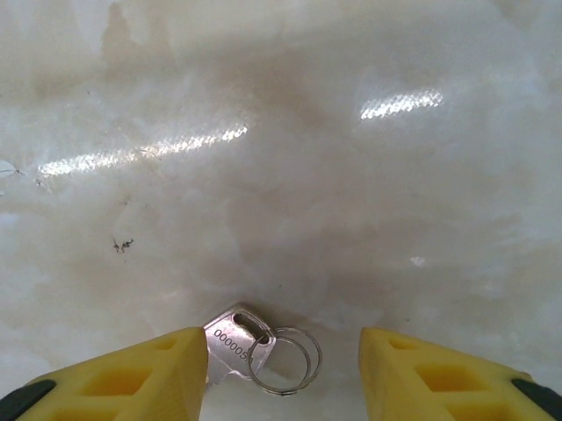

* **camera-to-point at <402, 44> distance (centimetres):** 8.9
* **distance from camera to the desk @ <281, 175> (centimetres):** 10.0
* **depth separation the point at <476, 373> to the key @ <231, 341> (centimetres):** 4.7
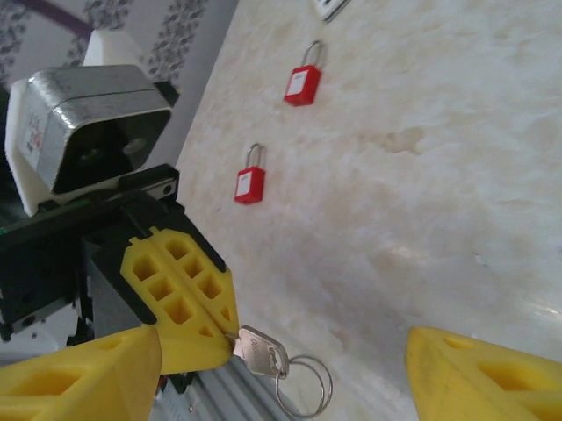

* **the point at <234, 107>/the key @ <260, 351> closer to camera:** key @ <260, 351>
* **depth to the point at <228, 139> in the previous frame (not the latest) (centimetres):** 9.8
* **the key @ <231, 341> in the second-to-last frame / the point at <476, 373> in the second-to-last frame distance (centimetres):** 7.3
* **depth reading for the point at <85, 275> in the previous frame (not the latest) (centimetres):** 11.2
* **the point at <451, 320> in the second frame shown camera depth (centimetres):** 25.0
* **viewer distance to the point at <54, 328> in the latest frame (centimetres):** 42.7
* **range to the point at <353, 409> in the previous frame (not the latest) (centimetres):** 11.8
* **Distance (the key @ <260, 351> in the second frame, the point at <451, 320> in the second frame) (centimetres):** 17.4
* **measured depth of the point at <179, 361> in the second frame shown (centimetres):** 14.4
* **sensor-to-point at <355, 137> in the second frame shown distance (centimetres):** 37.0
